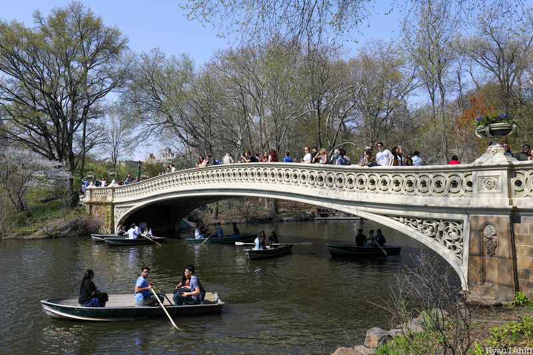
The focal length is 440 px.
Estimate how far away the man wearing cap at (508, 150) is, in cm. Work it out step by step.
Endpoints: (504, 141), (511, 156)
True size ~ 38.6 cm
Size in the image = sqrt((511 - 504)**2 + (156 - 141)**2) = 17 px
Distance from the camera = focal length * true size / size in the image = 440 * 38.6 / 17 = 999.1 cm
